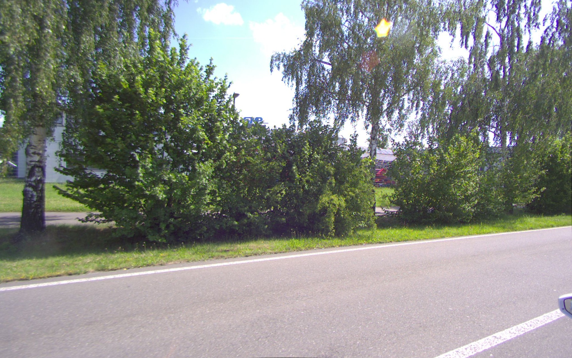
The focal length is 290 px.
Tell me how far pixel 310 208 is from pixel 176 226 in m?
3.53

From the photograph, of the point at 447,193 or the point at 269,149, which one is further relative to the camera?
the point at 447,193

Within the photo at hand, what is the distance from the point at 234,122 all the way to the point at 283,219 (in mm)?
3023

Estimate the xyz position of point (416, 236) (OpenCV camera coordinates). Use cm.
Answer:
(342, 142, 784)

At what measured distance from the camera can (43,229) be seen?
6.90 m

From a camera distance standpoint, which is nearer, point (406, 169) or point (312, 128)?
point (312, 128)

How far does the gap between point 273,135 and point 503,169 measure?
12179 mm

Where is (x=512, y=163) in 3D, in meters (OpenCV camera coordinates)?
(11.23, -0.84, 14.68)

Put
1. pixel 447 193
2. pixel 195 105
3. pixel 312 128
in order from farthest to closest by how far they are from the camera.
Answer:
pixel 447 193 > pixel 312 128 > pixel 195 105

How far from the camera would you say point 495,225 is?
393 inches

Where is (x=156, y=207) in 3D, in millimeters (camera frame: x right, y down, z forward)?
(-3052, 584, 6809)

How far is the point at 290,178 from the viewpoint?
896cm

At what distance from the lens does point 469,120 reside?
46.9ft

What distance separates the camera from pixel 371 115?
1085 cm

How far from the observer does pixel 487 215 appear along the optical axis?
12.2 meters

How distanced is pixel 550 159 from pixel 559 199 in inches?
86.6

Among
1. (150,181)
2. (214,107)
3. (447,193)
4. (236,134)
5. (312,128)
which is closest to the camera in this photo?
(150,181)

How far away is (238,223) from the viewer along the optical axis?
7559 millimetres

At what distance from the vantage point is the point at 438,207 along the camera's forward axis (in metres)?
10.9

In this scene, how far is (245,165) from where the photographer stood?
7881 millimetres

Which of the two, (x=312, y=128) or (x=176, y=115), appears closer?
(x=176, y=115)

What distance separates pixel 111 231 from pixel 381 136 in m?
9.02

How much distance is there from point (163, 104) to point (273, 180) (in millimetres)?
3274
